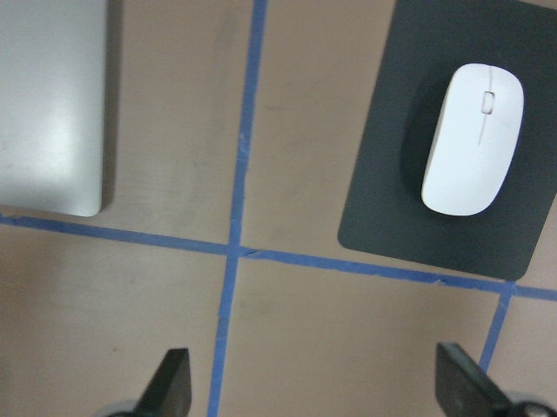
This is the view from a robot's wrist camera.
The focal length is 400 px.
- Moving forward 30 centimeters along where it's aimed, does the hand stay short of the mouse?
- no
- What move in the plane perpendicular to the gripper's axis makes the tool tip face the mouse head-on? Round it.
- 13 centimeters right; 11 centimeters up
